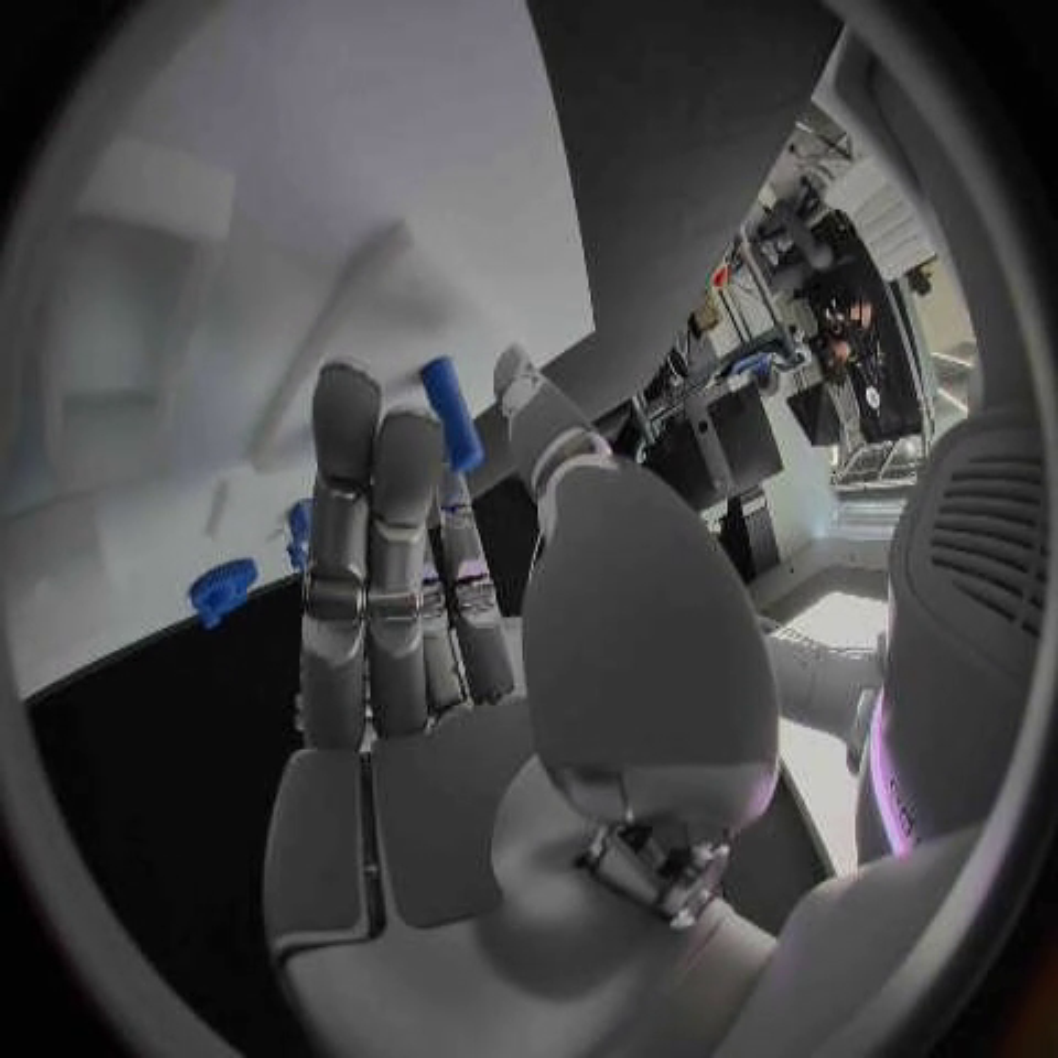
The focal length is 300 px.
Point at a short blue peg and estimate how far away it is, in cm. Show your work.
Location: (450, 411)
Endpoints: (433, 361), (471, 471)
Apparent size = √((471 - 433)² + (471 - 361)²) = 116 px
Actual size ≈ 4.6 cm
Depth = focal length · actual size / apparent size = 300 · 4.6 / 116 = 11.9 cm
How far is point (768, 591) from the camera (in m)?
2.315
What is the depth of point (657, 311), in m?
0.218
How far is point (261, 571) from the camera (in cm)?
23.0
